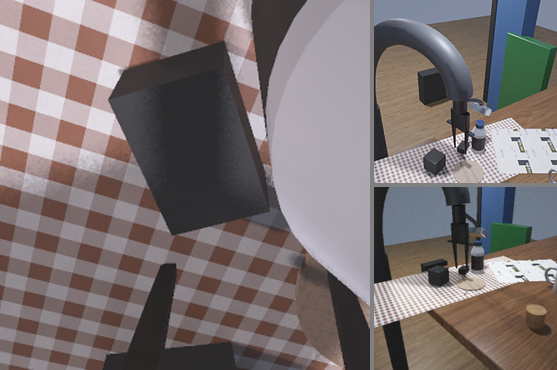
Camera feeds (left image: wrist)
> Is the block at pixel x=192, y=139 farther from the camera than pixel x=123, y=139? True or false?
false
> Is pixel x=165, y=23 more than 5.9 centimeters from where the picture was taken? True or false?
true
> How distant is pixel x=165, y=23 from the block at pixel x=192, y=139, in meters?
0.031
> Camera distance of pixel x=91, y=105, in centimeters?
14.2
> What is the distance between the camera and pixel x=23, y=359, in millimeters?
202
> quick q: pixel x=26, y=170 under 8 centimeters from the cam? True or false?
false
